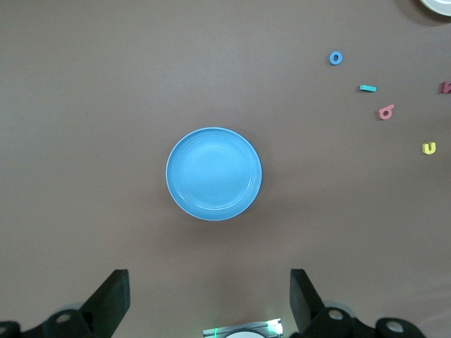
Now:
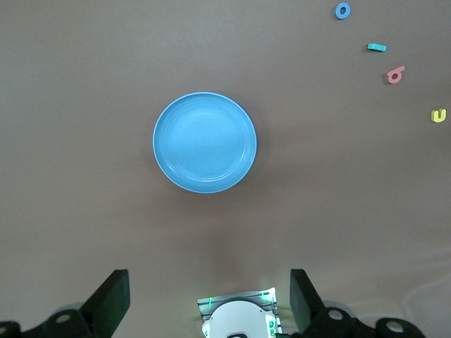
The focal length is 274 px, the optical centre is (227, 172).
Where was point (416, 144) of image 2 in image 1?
[411, 174]
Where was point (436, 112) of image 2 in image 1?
[426, 145]
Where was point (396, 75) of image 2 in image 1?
[387, 112]
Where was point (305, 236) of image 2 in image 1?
[310, 265]
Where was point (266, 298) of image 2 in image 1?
[272, 329]
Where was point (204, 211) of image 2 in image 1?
[212, 239]
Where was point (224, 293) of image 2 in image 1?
[230, 323]
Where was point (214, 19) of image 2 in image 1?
[223, 65]
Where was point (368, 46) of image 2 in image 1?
[360, 87]
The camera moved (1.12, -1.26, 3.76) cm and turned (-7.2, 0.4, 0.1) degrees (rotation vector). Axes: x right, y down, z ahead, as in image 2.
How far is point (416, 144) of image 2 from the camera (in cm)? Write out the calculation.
Match in image 1: (411, 174)
Lens distortion: small
Corrected for the turn = (411, 174) rotated by (7.2, -0.4, -0.1) degrees = (409, 139)
Parallax in x = 409 - 416 = -7 px, too small to triangulate
Depth by eye ≈ 55.4 cm
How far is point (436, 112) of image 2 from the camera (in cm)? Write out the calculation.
Match in image 1: (426, 145)
Lens distortion: small
Corrected for the turn = (426, 145) rotated by (7.2, -0.4, -0.1) degrees = (427, 109)
Parallax in x = 427 - 436 = -9 px, too small to triangulate
Depth by eye ≈ 53.3 cm
